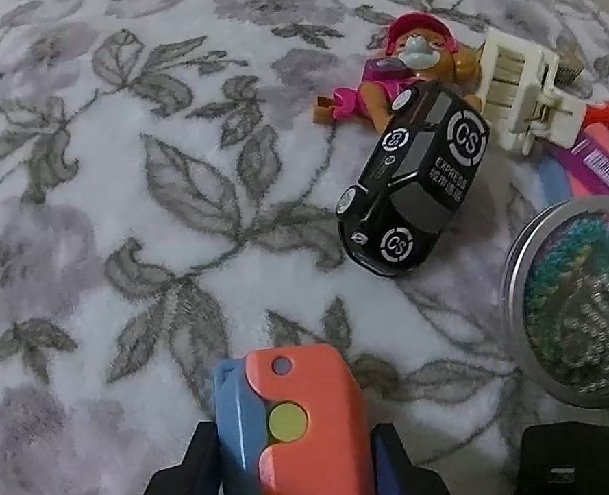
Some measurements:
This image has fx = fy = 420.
Query: I'd like to know how much farther the flowered cloth located at x=34, y=212 is than the orange-and-blue toy located at x=294, y=473 from where the camera is.
Result: 2.0 inches
Query: between the spot at x=93, y=88 and the spot at x=33, y=222 which is further from camera
Result: The spot at x=93, y=88
Query: Does the spot at x=281, y=107 sit beyond the 4 inches mark from the camera? True or false?
Result: True
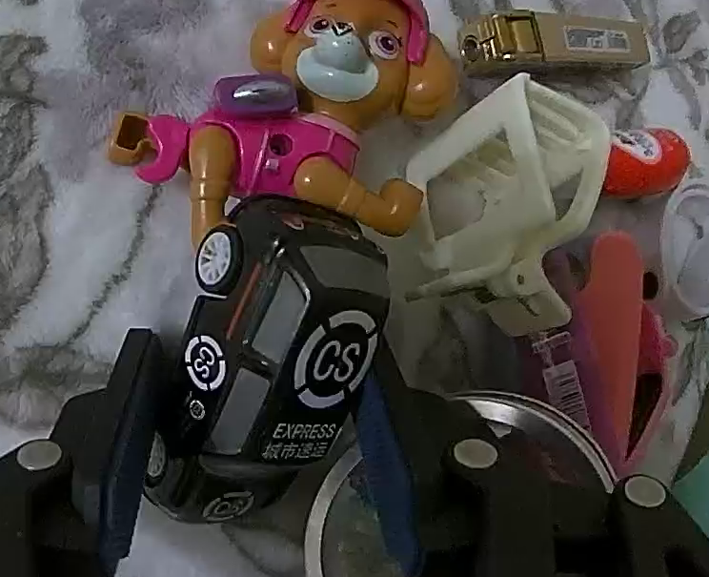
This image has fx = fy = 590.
Query: I'd like to know how much farther the spot at x=467, y=168 is than the black toy car located at x=272, y=381 from where the camera is.
Result: 1.4 inches
Query: between the spot at x=491, y=152 and the spot at x=551, y=532 which is further from camera
Result: The spot at x=491, y=152
Query: Does the cream clip located at x=510, y=199 sit beyond the 9.7 inches mark from the camera? True or false?
Result: False
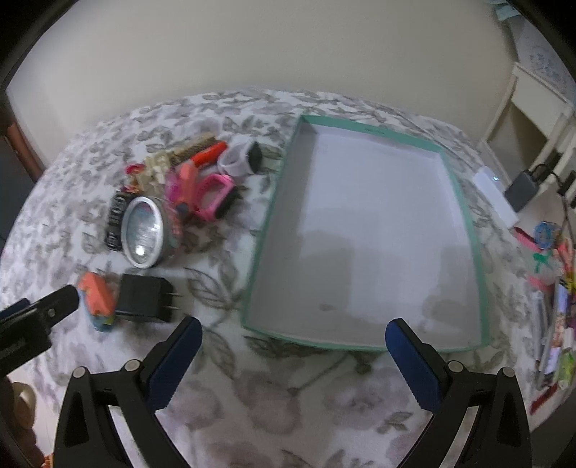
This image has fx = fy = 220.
Query: between the floral cloth located at x=288, y=396 and the spot at x=270, y=289 which is further from camera
Result: The spot at x=270, y=289
Query: Does the spot at x=228, y=266 sit beyond the 4.7 inches mark from the camera? True or false?
Result: True
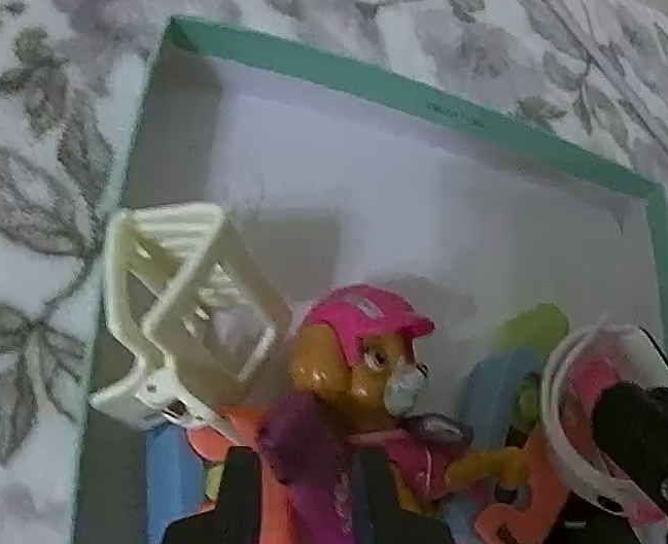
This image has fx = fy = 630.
Query: between the spot at x=325, y=247 and the pink cap located at x=358, y=309 which is further from camera
Result: The spot at x=325, y=247
Query: Does the cream hair clip located at x=190, y=308 sit beyond the 10 inches mark from the camera? True or false?
Result: False
